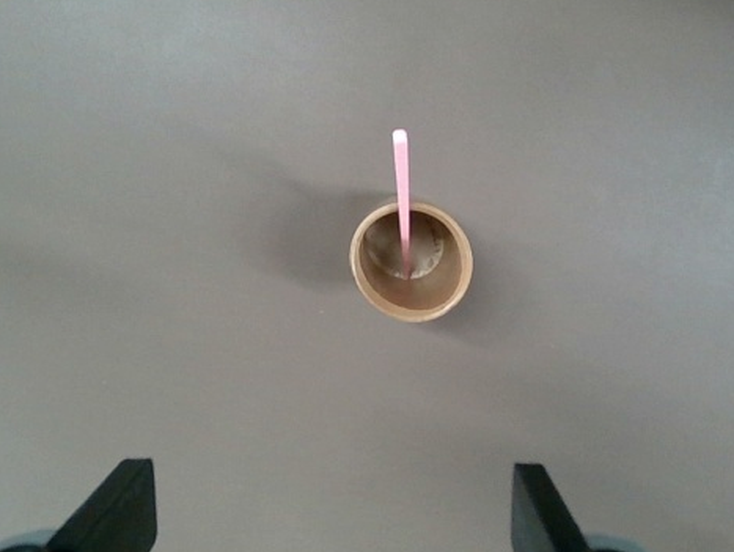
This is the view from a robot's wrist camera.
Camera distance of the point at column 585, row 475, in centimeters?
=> 56.5
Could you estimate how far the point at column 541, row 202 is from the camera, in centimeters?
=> 52.0
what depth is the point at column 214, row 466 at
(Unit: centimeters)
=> 57.7
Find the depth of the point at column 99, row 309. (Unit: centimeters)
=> 55.3
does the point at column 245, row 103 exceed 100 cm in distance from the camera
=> no
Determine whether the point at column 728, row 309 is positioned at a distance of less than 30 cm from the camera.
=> no
